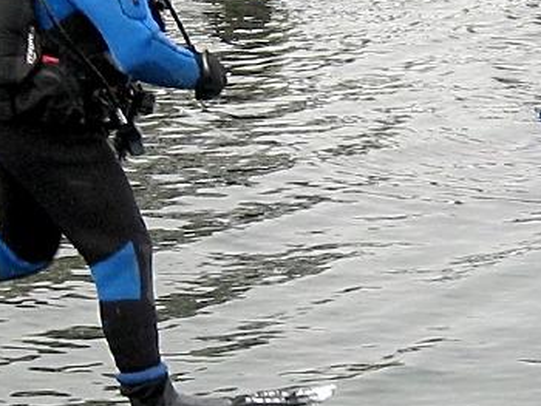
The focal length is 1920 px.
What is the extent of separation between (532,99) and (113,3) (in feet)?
27.4

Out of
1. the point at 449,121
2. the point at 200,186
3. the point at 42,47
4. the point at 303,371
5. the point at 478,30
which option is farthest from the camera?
the point at 478,30

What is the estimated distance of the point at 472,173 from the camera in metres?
11.2

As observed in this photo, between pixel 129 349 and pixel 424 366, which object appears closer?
pixel 129 349

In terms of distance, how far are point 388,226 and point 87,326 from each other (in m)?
2.31

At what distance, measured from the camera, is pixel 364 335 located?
8.15 meters

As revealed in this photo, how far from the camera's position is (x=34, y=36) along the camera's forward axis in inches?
209

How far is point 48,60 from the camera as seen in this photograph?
5336 mm

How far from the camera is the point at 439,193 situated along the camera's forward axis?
10705mm

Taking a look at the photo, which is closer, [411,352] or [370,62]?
[411,352]

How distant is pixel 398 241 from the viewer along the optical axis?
969cm

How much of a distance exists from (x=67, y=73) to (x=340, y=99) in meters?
7.98

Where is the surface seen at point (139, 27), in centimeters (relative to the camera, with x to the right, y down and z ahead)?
(-36, -48, 523)

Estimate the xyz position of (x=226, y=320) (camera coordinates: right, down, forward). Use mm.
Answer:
(-191, 509, 8336)

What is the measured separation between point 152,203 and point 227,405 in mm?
4751

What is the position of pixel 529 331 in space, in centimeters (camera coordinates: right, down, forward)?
(110, 54, 822)

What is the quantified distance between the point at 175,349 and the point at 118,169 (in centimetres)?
246

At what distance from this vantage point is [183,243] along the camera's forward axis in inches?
377

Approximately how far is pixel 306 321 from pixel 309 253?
3.68ft

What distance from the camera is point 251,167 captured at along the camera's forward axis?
36.8ft

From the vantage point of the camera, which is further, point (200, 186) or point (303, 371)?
point (200, 186)

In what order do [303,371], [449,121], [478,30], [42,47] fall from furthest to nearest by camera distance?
1. [478,30]
2. [449,121]
3. [303,371]
4. [42,47]

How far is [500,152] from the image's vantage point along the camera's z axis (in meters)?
11.7
